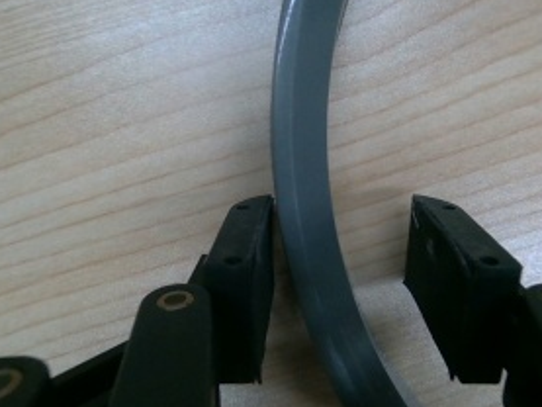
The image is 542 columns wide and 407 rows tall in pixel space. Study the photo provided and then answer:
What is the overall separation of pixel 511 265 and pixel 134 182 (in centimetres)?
8.9

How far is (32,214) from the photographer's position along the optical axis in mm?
116

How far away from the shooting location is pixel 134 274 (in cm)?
11.5

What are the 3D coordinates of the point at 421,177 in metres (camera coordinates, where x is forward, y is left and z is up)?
(0.106, -0.039, 0.007)

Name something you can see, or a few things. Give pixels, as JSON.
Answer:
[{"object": "ring", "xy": [308, 206]}]

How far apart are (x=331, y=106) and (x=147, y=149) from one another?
0.159 ft

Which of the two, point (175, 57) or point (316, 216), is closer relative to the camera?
point (316, 216)

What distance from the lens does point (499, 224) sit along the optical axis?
0.10 m

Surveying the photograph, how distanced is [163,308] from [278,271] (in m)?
0.04

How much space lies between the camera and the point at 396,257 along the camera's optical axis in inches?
4.26

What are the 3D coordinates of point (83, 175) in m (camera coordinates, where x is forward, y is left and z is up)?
(0.114, 0.048, 0.007)

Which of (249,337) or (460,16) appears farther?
(460,16)

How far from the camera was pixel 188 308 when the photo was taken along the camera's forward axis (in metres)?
0.07

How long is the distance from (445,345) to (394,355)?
3.8 centimetres

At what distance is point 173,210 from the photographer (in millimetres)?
112

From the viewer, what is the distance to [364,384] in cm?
8.0

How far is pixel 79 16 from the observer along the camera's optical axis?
11.1cm
